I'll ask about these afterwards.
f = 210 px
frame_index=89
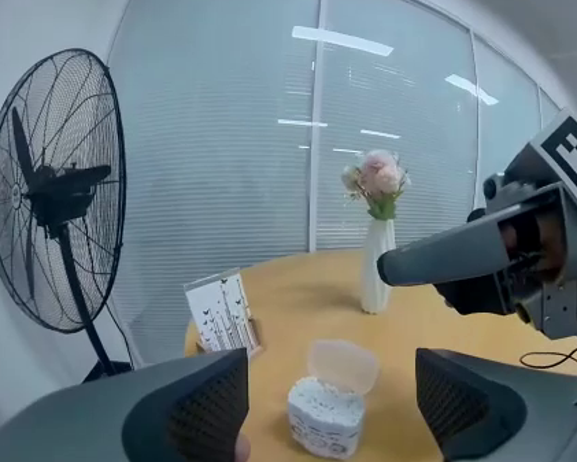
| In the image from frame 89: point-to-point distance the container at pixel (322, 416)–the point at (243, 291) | 22 cm |
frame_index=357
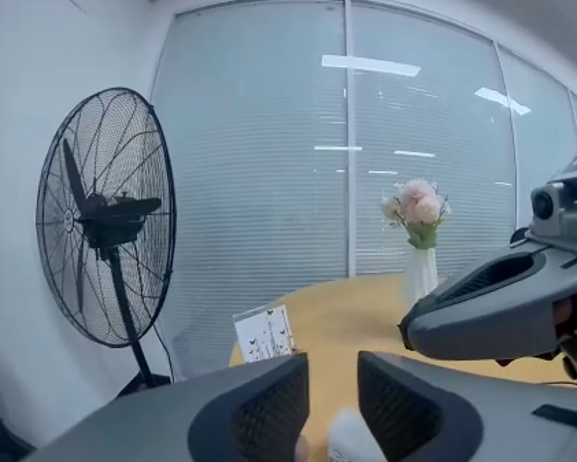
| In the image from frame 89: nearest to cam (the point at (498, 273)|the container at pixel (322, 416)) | the point at (498, 273) |
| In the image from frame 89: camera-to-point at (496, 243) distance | 8 cm |
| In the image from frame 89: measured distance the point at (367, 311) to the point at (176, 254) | 90 cm |
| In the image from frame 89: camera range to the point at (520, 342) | 20 cm |
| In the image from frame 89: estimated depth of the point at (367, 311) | 42 cm |
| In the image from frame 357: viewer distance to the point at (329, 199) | 95 cm |
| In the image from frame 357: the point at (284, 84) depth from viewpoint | 95 cm |
